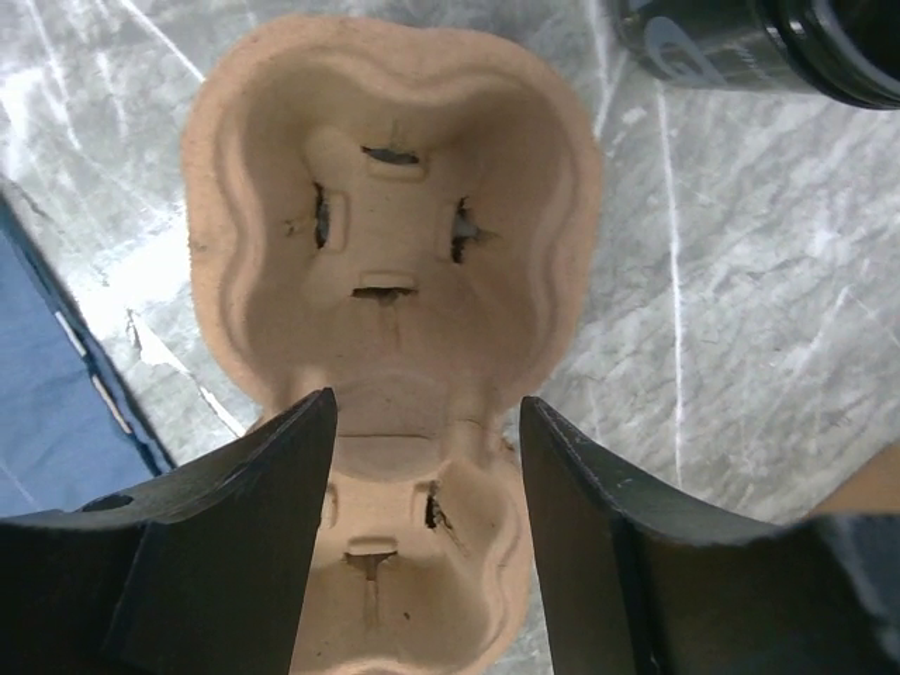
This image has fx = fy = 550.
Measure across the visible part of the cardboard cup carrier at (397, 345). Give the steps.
True size: about 9.9 cm
Opposite edges: (208, 345), (567, 345)
Size in the image = 567 - 208 = 359 px
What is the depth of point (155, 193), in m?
0.19
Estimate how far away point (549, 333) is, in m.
0.16
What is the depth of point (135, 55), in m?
0.18
